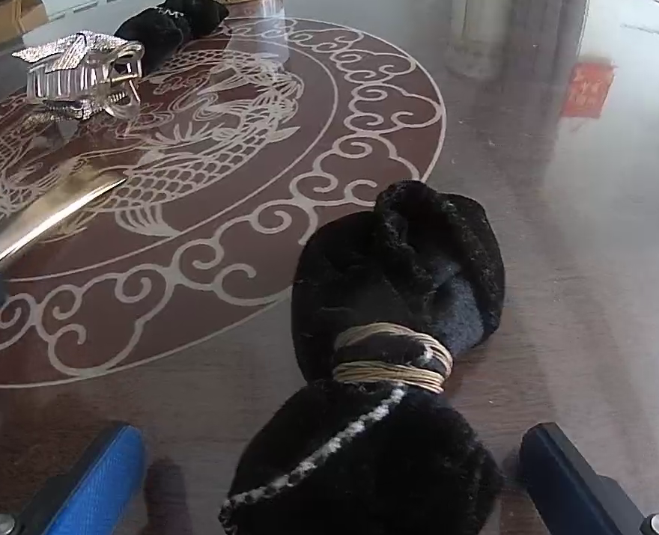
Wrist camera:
(1) Checking: how far is the point at (612, 56) from my camera right now? Round it. Answer in a sentence.
Solution: From the viewpoint of this photo, the point at (612, 56) is 30 centimetres away.
(2) At what distance from the camera does the point at (247, 421) appear? Round it. Answer in a sentence.
Solution: Measured from the camera, the point at (247, 421) is 13 centimetres away.
(3) What's the camera depth reading for the point at (60, 139)? Round it. Answer in a sentence.
Solution: In camera coordinates, the point at (60, 139) has a depth of 24 centimetres.
(4) Please report the distance between the lens and the point at (648, 182). Round it. Answer in a sentence.
Solution: From the look of it, the point at (648, 182) is 19 centimetres from the camera.
(5) Camera distance of the point at (281, 263)? Round it. Answer in a sentence.
Solution: The distance between the lens and the point at (281, 263) is 16 centimetres.
(6) Estimate the camera's range to the point at (495, 365). Round it. Answer in a sentence.
Solution: The point at (495, 365) lies at roughly 13 centimetres from the camera.
